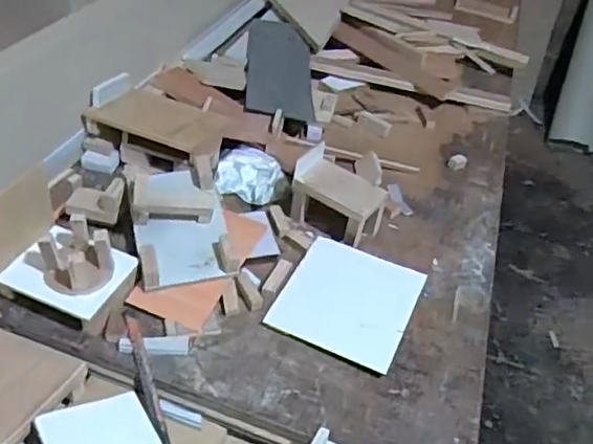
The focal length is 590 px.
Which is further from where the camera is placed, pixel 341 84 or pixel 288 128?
pixel 341 84

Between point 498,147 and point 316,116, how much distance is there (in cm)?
35.6

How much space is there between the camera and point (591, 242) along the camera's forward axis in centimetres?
225.8

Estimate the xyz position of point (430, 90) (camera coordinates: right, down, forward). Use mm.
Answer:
(265, -261, 1167)

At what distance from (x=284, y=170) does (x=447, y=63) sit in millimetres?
578

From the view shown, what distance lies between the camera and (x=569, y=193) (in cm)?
259.9

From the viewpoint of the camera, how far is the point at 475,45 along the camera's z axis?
52.70 inches

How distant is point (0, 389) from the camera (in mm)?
582

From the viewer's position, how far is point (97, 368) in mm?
674

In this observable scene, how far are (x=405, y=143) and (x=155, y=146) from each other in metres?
0.448

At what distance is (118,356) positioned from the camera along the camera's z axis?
25.94 inches

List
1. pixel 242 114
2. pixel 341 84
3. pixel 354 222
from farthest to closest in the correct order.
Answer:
pixel 341 84 > pixel 242 114 > pixel 354 222

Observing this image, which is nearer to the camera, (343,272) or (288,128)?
(343,272)

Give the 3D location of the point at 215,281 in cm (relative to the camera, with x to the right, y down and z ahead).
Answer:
(-10.1, 7.4, 73.3)

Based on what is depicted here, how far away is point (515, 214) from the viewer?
247.3 centimetres

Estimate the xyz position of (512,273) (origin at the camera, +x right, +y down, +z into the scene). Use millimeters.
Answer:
(769, 184, 2088)

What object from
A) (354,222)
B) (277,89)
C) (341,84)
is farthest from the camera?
(341,84)

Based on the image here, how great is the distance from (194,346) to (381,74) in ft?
2.471

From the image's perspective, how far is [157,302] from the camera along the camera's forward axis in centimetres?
70.0

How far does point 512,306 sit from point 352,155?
125.2 centimetres

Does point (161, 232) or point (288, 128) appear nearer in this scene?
point (161, 232)

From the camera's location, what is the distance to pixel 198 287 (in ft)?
2.371

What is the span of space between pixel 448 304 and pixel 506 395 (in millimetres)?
1115
